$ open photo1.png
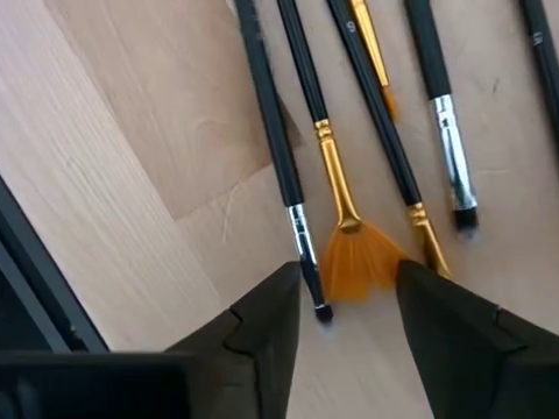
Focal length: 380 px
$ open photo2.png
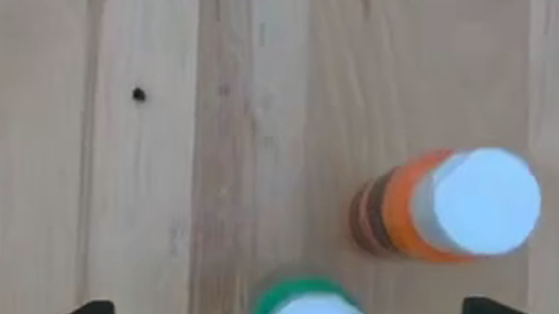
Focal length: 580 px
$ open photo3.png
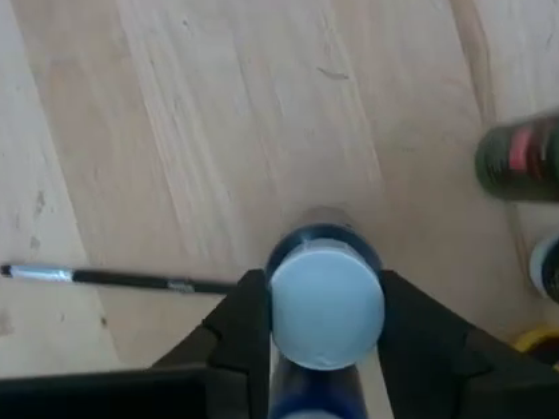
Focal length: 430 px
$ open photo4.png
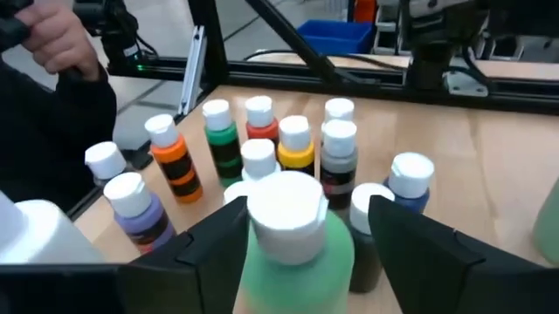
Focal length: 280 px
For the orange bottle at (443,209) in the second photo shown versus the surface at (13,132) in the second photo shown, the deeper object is the surface at (13,132) in the second photo shown.
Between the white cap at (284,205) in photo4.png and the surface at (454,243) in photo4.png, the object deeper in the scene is the white cap at (284,205) in photo4.png.
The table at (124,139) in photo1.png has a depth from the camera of 11.5 centimetres.
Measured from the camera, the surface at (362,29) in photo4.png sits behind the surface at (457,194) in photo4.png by 168.5 centimetres.
